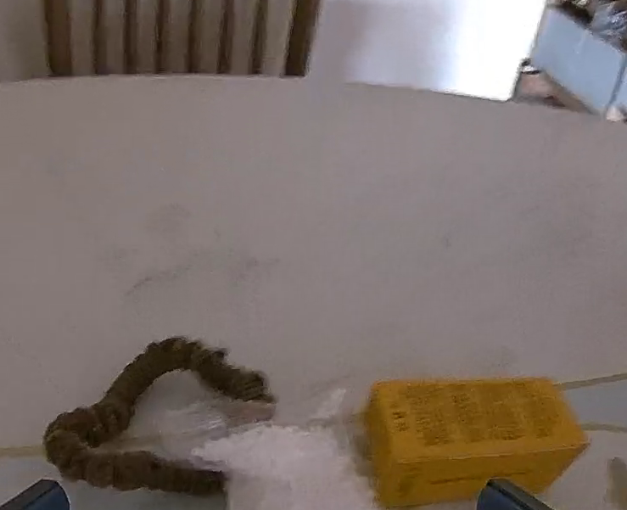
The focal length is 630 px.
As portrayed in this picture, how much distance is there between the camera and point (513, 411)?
7.91 inches

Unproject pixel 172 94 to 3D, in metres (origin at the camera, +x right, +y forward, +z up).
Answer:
(-0.094, 0.416, 0.111)

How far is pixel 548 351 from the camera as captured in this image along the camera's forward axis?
0.911 feet

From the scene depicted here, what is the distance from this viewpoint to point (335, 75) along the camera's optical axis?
1228 millimetres

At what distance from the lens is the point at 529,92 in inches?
108.96

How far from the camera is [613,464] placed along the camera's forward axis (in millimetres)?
229

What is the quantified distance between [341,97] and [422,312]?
8.83 inches

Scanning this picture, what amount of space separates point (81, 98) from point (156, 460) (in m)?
0.295

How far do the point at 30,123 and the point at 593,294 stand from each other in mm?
345

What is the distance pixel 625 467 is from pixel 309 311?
0.151m

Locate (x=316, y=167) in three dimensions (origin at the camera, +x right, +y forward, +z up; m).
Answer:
(0.002, 0.366, 0.051)

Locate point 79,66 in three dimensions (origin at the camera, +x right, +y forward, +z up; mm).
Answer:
(-379, 969, 320)

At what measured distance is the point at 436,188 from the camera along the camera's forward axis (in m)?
0.373

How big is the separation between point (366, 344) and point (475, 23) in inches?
45.36

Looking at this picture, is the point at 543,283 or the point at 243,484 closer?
the point at 243,484

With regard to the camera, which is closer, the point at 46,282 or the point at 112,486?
the point at 112,486

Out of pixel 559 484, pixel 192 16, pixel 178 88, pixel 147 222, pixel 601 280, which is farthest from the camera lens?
pixel 192 16

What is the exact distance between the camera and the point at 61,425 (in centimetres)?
17.6

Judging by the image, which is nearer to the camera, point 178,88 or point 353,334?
point 353,334

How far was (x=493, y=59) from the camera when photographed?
1305mm

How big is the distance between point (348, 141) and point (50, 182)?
184mm

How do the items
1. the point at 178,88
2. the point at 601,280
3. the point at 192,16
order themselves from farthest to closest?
the point at 192,16 → the point at 178,88 → the point at 601,280

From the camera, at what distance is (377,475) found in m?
0.194
